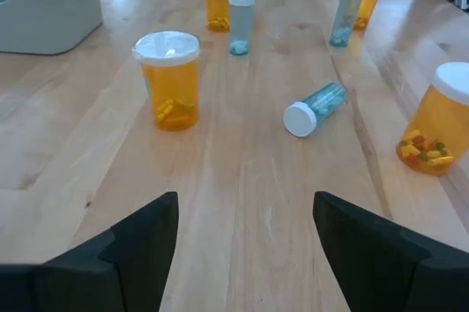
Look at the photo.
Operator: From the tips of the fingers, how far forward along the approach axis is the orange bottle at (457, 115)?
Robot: The remaining forward travel before the fingers are even with the orange bottle at (457, 115) is 72 mm.
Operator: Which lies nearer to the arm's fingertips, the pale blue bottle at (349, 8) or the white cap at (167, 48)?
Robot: Of the pale blue bottle at (349, 8) and the white cap at (167, 48), the one with less distance to the fingertips is the white cap.
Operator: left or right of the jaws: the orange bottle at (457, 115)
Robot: Aligning the TCP with the orange bottle at (457, 115) requires a shift to the right.
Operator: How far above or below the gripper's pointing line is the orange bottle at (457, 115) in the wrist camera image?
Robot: Looking through the wrist camera, the vertical separation between the gripper's forward line and the orange bottle at (457, 115) is 21 mm up.
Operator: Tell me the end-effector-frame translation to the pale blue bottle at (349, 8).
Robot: In gripper coordinates, the offset from the fingertips to the pale blue bottle at (349, 8) is 133 mm right, 104 mm up and 263 mm forward.
